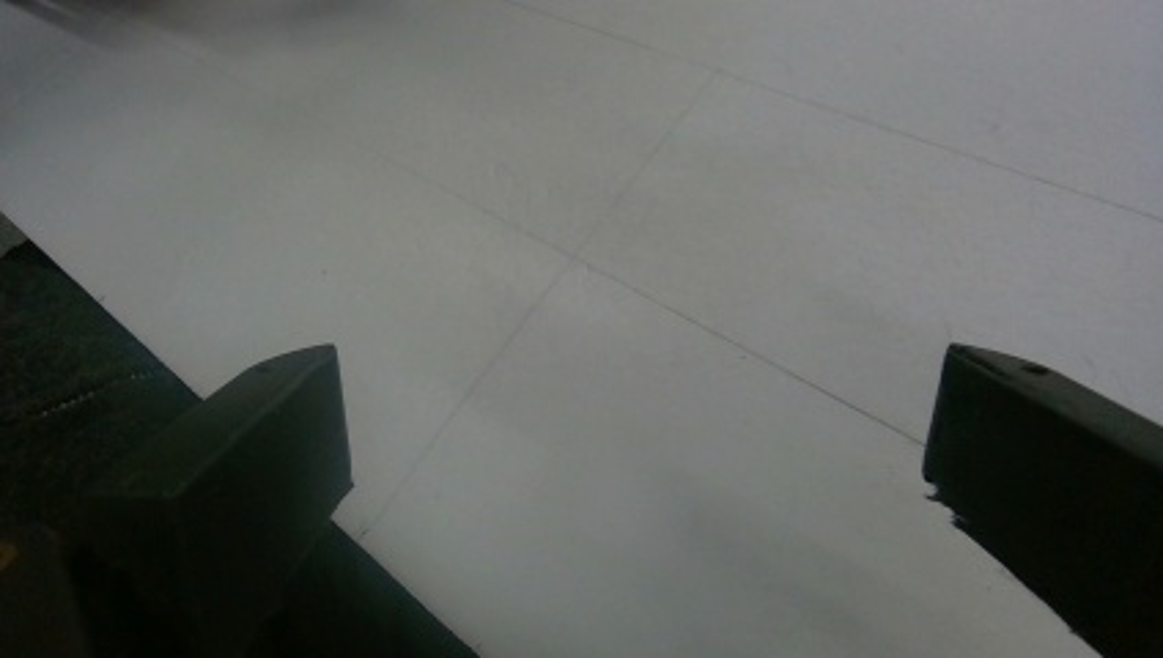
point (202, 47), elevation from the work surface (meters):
0.000
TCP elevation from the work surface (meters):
0.062
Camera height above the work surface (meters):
0.167
